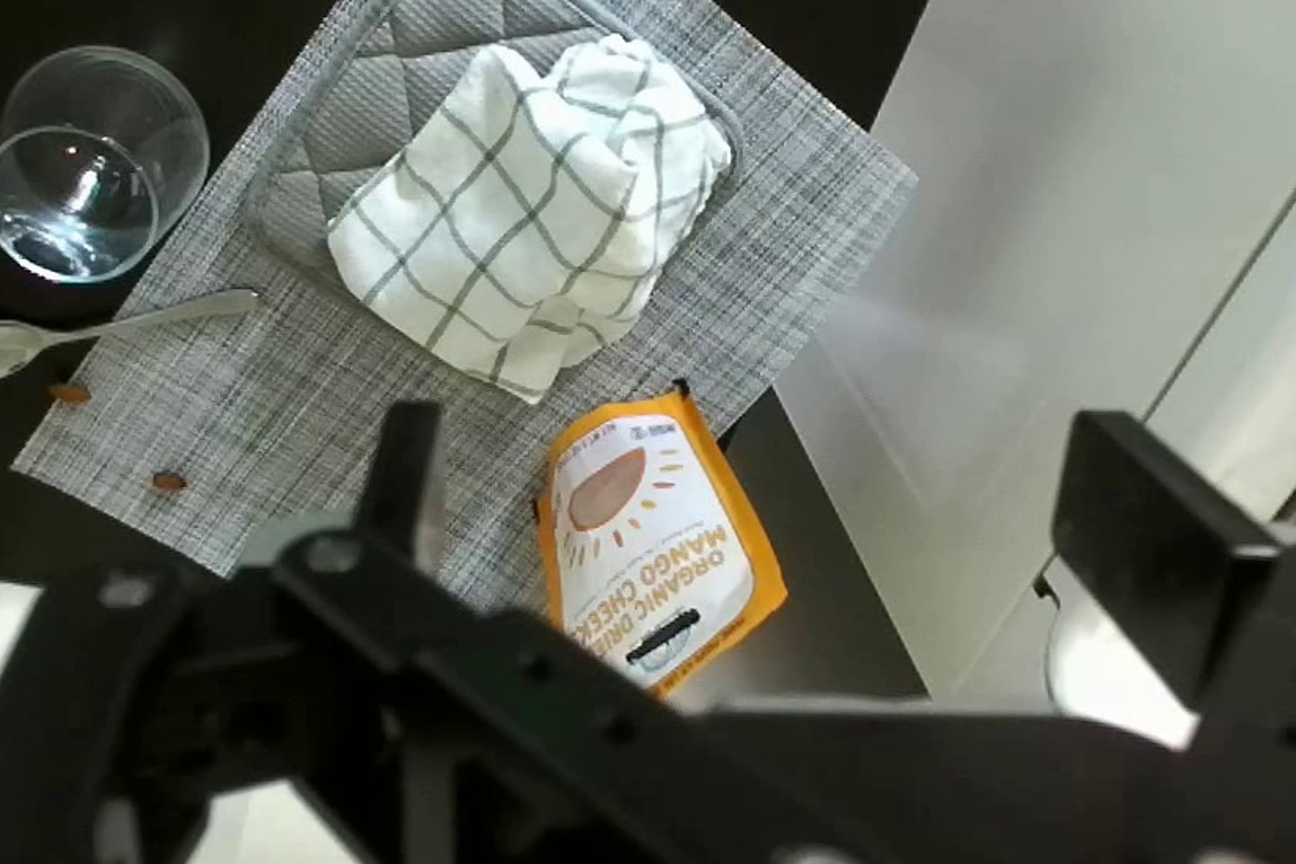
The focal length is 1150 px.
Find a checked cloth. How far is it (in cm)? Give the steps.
Position in the image: (530, 209)
Opposite edges: (418, 343), (668, 63)
Apparent size = √((668 - 418)² + (343 - 63)²) = 375 px
True size ≈ 18.5 cm
Distance from the camera = focal length × true size / apparent size = 1150 × 18.5 / 375 = 56.7 cm
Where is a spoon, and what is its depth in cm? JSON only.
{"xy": [2, 351], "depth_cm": 61.1}
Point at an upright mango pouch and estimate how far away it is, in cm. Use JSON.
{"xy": [666, 547], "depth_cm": 58.0}
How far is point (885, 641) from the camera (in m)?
0.740
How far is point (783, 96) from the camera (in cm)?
59.0
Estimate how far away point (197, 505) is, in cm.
68.6
